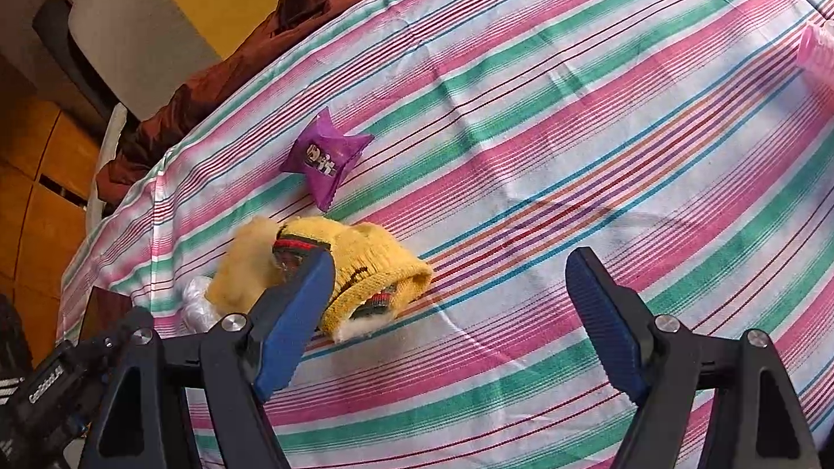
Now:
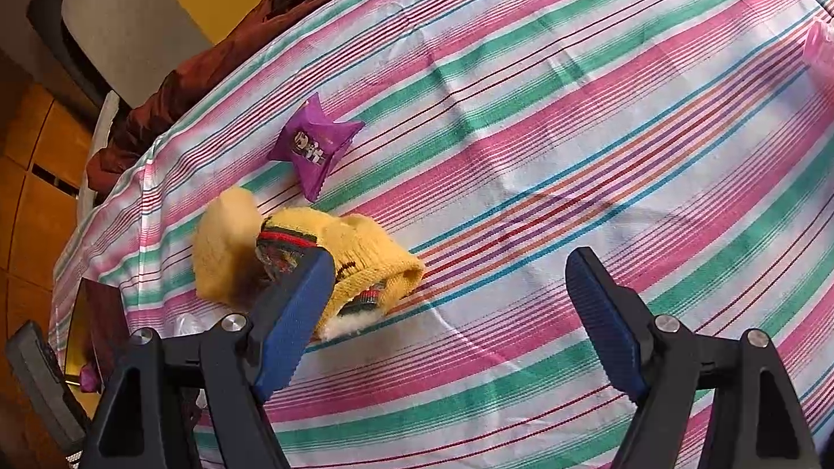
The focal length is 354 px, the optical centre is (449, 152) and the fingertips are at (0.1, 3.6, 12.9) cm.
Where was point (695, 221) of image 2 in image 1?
[691, 224]
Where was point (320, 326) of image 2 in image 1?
[333, 327]
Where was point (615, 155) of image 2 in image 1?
[613, 163]
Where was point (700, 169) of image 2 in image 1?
[695, 174]
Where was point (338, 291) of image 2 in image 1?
[351, 294]
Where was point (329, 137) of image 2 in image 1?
[339, 149]
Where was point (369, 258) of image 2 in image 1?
[380, 263]
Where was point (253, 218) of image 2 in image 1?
[269, 229]
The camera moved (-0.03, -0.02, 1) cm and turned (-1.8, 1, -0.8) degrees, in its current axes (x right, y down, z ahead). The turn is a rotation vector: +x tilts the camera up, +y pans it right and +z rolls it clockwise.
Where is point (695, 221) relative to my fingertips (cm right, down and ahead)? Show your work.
Same point in image 1: (691, 224)
Lens distortion: too large to triangulate
Estimated depth ≈ 13.6 cm
Right of the camera ≈ 11.7 cm
Down from the camera ≈ 3.3 cm
From the fingertips = (right, down, depth) - fingertips = (11.7, 3.3, 13.6) - (0.1, 3.6, 12.9) = (11.6, -0.3, 0.7) cm
Between the fingers? no
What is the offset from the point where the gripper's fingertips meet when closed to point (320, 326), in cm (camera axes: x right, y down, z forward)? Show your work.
Same point in image 1: (333, 327)
Lens distortion: large, but it mostly cancels out here
With the camera's turn undone = (333, 327) rotated by (1.8, -1, 0.8) degrees = (326, 313)
Parallax in y = 313 - 326 = -13 px
Pixels from centre = 313 - 152 = 161 px
Depth = (focal length * move down - pixels from centre * move ahead) / parallax = (354 * (-0.02) - 161 * 1) / (-13) = (-7.08 - 161) / (-13) = -168.08 / (-13) = 12.9 cm
Right of the camera ≈ -5.4 cm
Down from the camera ≈ 7.3 cm
From the fingertips = (right, down, depth) - fingertips = (-5.4, 7.3, 12.9) - (0.1, 3.6, 12.9) = (-5.5, 3.7, 0.0) cm
Between the fingers? no
